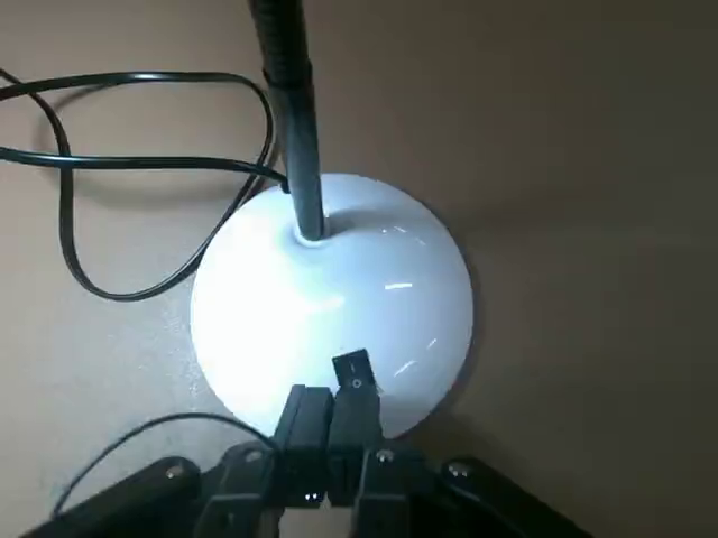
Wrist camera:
Prompt: Relative to the camera, is the point at (361, 124) farther off than the point at (260, 356)?
Response: Yes

Prompt: camera distance: the point at (303, 335) less than the point at (368, 107)?
Response: Yes

Prompt: What's the distance from my viewpoint to the small black switch seen at (355, 371)? [cm] Roughly is fine.
Response: 18 centimeters

Prompt: How far away from the viewer does the point at (86, 233) sit? [cm] Roughly is fine.
Response: 23 centimeters

